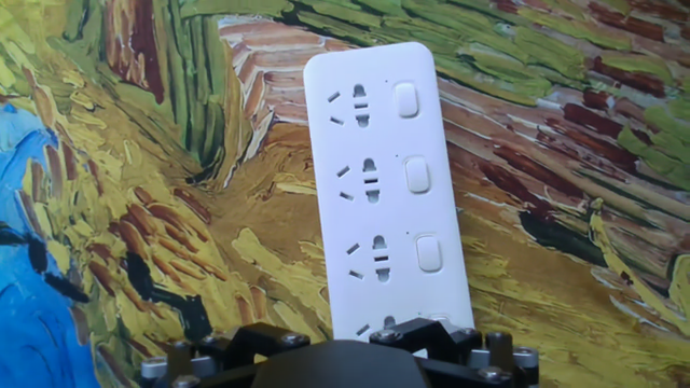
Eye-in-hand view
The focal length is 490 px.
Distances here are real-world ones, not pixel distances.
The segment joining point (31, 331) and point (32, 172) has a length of 9.3 cm.
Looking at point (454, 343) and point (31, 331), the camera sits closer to point (454, 343).
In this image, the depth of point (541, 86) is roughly 29.0 cm.
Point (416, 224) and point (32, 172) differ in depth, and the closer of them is point (416, 224).
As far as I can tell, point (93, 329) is 28.0 cm from the camera.
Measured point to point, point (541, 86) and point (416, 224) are 11.8 cm apart.
